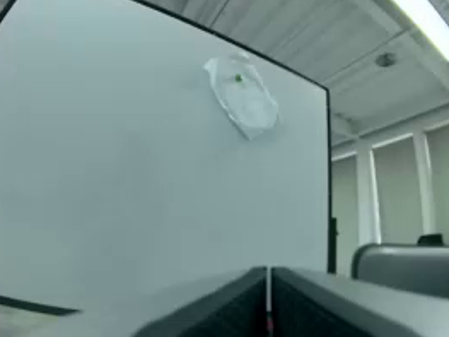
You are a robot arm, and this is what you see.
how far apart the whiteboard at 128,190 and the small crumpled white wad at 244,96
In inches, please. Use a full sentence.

The segment joining the whiteboard at 128,190 and the small crumpled white wad at 244,96 has a length of 17.2 in.

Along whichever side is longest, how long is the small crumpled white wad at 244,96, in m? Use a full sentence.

The length of the small crumpled white wad at 244,96 is about 0.280 m.

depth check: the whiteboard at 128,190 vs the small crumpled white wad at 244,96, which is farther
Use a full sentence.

As for the whiteboard at 128,190 and the small crumpled white wad at 244,96, the farther away is the small crumpled white wad.

